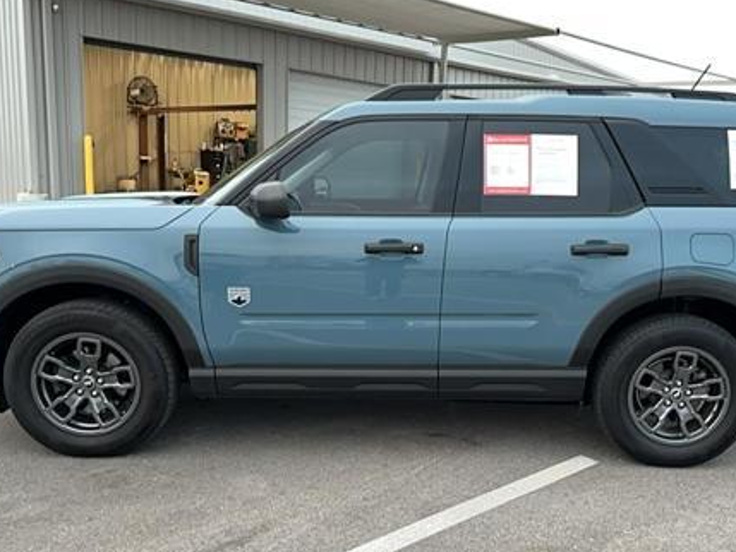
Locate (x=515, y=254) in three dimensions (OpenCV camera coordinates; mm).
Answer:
(760, -110, 4381)

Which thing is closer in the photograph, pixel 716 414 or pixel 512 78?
pixel 716 414

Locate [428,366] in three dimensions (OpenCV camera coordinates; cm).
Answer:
(32, 47, 448)

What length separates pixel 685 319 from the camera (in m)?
4.46

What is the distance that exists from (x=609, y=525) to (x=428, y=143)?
2153 millimetres

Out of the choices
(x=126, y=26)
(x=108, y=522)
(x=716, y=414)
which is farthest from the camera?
(x=126, y=26)

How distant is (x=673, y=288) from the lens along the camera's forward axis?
14.4 ft

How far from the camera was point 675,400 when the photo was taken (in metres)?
4.51

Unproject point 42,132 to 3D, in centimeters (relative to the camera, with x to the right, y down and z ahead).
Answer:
(-556, -244, 1512)

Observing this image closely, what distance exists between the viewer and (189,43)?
17625 mm

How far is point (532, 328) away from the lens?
174 inches

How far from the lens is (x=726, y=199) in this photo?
447cm

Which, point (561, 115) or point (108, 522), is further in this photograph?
point (561, 115)

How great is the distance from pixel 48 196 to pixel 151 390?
11.6m

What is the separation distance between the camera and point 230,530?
12.2ft

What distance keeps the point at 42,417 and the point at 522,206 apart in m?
2.76

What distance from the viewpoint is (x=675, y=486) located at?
4.26m

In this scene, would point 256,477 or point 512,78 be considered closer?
point 256,477

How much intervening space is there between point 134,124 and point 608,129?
2059 cm

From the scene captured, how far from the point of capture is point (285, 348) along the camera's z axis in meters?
4.48

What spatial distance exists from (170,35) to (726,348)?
49.2 feet

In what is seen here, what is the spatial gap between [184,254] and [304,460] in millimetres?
1258

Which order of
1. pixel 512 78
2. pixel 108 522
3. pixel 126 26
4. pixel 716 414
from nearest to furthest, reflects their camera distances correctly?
pixel 108 522
pixel 716 414
pixel 126 26
pixel 512 78
